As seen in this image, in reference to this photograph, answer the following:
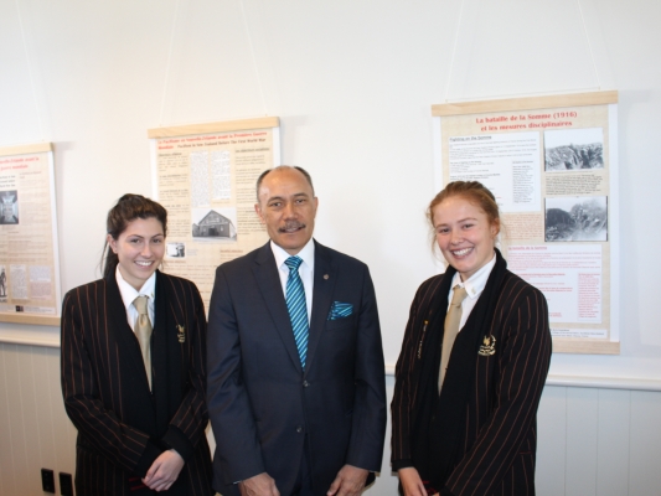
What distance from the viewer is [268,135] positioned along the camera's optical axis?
226cm

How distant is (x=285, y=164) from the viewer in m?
2.29

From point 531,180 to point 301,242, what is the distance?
1.00 metres

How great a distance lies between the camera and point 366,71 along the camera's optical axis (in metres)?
2.14

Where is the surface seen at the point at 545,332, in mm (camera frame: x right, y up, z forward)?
(583, -231, 1323)

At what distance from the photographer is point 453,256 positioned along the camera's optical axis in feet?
4.79

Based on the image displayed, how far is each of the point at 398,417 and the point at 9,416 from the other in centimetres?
258

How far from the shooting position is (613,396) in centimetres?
195

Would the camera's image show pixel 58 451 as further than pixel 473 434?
Yes

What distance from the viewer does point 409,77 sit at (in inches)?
82.1

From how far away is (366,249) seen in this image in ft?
7.23

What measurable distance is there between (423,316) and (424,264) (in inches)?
23.3

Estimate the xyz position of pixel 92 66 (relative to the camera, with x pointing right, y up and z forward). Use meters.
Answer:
(-1.29, 0.98, 2.59)

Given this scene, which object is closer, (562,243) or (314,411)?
(314,411)

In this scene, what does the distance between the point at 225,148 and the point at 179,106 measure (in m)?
0.36

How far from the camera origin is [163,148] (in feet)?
7.99

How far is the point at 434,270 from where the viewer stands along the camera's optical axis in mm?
2129

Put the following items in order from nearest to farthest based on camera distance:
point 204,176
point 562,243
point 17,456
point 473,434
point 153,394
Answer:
1. point 473,434
2. point 153,394
3. point 562,243
4. point 204,176
5. point 17,456

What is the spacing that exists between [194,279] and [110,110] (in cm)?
103

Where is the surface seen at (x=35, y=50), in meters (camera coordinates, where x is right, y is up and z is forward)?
(-1.67, 1.12, 2.70)

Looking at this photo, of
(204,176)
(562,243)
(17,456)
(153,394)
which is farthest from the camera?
(17,456)

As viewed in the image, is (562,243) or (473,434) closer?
(473,434)

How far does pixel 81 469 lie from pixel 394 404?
1.16 m
